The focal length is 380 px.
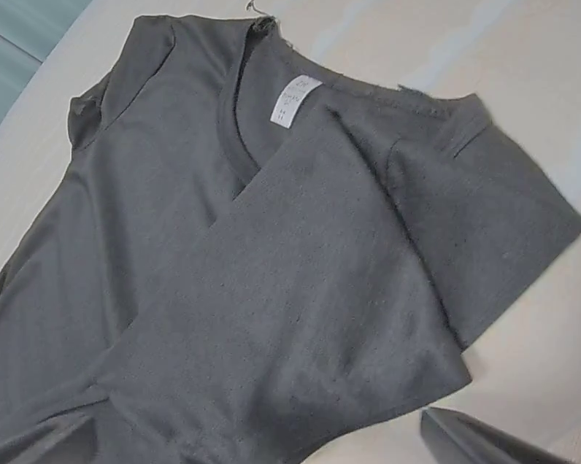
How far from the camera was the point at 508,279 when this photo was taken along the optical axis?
0.363ft

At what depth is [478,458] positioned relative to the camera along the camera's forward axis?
7.1 centimetres

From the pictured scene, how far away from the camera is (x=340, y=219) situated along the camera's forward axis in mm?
142

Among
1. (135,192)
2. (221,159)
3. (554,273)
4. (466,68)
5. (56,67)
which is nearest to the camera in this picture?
(554,273)

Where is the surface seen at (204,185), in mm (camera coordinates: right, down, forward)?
(-50, -27, 213)

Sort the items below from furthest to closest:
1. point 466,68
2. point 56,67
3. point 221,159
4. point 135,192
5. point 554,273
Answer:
point 56,67, point 135,192, point 221,159, point 466,68, point 554,273

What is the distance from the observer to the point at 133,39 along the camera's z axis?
1.136ft

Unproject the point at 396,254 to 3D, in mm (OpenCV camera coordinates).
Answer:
(37, 8, 128)

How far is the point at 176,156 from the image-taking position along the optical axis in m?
0.246

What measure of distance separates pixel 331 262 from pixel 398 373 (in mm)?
45

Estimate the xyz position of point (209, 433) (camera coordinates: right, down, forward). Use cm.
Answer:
(-3.3, 8.5, 14.5)

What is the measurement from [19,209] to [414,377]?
22.01 inches

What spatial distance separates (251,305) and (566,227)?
0.118 metres

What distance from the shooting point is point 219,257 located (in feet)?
0.559

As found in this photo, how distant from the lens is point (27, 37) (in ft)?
4.222

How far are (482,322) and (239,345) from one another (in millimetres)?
92

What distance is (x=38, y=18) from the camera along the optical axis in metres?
1.252

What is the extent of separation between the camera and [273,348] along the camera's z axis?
142mm

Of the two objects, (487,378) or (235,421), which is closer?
(487,378)

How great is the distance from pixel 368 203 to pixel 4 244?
539 millimetres

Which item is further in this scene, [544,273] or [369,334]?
[369,334]

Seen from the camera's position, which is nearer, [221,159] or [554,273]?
[554,273]

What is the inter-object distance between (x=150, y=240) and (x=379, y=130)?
15.1 centimetres
